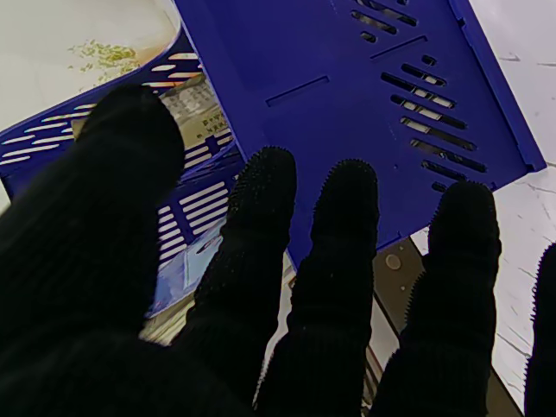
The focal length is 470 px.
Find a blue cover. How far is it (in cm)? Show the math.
Position in the image: (332, 28)
Edge pixels: (227, 120), (470, 6)
Apparent span = √((470 − 227)² + (120 − 6)²) = 268 px
Real span ≈ 12.5 cm
Depth = focal length × real span / apparent span = 470 × 12.5 / 268 = 21.9 cm
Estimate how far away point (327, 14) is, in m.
0.215
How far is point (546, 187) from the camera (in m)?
0.228
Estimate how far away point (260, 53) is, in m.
0.207
